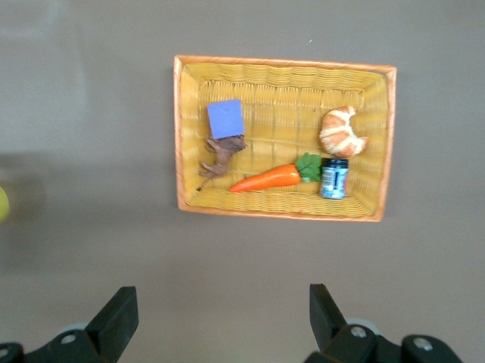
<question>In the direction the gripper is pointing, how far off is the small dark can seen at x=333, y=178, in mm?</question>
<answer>The small dark can seen at x=333, y=178: 402 millimeters.</answer>
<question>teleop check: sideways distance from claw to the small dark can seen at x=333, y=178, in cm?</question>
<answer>18.6 centimeters right, roughly.</answer>
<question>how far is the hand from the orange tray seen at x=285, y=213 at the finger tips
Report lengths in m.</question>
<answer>Close to 0.407 meters.</answer>
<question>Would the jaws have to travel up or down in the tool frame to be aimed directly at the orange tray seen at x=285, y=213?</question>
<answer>It's down in the gripper's frame.</answer>
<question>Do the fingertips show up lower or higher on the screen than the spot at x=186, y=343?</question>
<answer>In the picture, the fingertips appear higher than the spot at x=186, y=343.</answer>
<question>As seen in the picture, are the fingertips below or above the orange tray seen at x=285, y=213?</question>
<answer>In the picture, the fingertips are below the orange tray seen at x=285, y=213.</answer>
